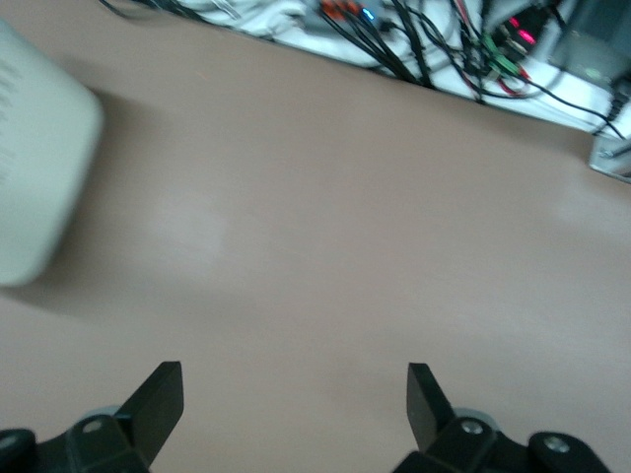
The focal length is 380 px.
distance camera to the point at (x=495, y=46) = 17.0 in
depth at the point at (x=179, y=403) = 5.9 in
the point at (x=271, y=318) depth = 16.9 in
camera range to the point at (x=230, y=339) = 16.9 in
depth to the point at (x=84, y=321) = 17.2 in
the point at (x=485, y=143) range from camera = 17.6 in
